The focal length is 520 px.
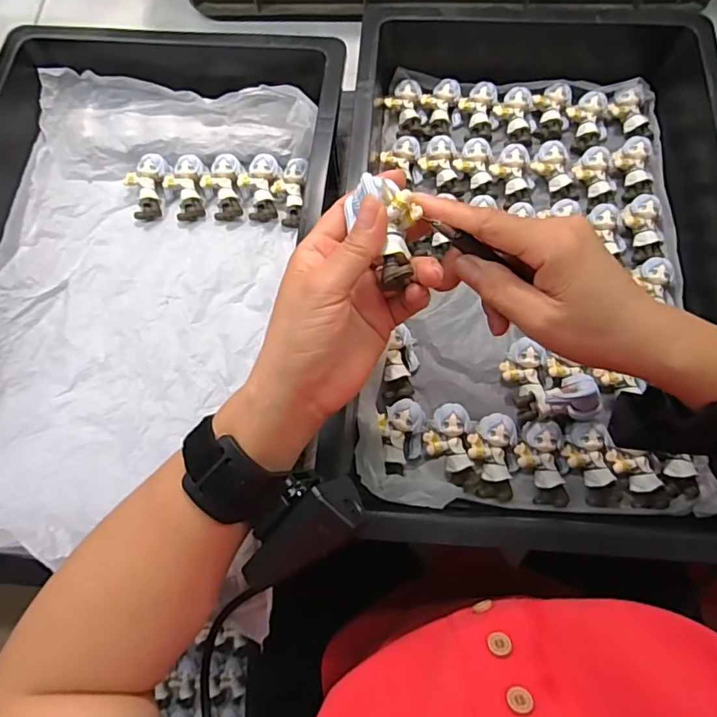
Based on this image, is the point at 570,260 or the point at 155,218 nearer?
the point at 570,260

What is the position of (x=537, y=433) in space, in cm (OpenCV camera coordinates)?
(13.4, 5.4, 38.4)

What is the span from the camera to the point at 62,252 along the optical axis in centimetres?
46.3

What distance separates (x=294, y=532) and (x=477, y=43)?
46.8 cm

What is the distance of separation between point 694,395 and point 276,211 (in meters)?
0.352

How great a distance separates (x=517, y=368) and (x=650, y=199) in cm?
18.9

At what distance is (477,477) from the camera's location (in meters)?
0.392

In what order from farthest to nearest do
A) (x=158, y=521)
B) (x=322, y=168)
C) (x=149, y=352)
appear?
(x=149, y=352) > (x=322, y=168) > (x=158, y=521)

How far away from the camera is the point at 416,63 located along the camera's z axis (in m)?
0.490

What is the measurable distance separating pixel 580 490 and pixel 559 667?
16.1 cm

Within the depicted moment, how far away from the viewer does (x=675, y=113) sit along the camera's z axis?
436 millimetres

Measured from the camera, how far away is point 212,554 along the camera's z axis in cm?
27.5

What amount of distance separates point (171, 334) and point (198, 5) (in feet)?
1.225

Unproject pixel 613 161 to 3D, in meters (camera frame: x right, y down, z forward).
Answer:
(0.229, -0.178, 0.436)

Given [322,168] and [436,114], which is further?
[436,114]

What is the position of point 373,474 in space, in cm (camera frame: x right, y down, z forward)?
(1.2, 8.2, 38.5)

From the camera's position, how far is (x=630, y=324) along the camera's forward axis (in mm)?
246

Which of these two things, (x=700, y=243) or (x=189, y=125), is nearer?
(x=700, y=243)

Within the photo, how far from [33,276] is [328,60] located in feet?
1.016

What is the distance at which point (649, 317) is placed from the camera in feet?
0.818

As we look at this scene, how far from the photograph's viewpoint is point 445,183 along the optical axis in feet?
1.487

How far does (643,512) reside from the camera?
376 mm

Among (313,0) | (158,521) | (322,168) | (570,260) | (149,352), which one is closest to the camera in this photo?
(570,260)
